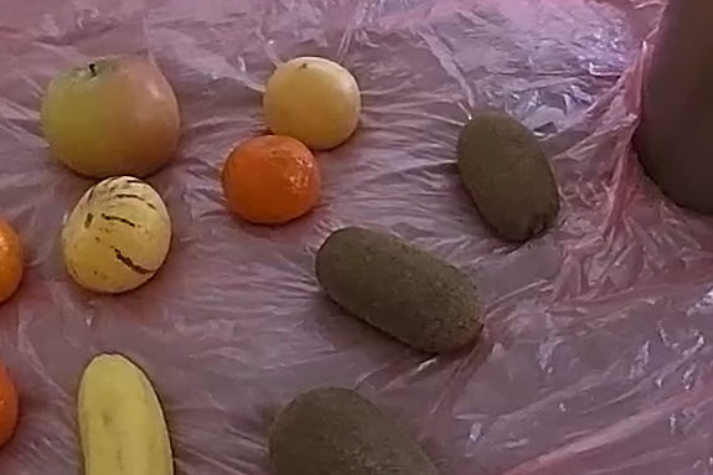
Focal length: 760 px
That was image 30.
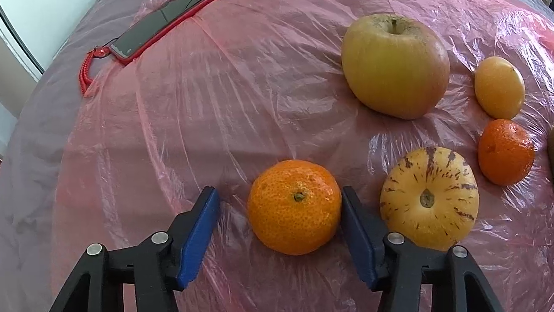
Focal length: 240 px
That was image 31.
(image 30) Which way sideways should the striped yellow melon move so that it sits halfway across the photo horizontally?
right
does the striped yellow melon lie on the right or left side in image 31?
right
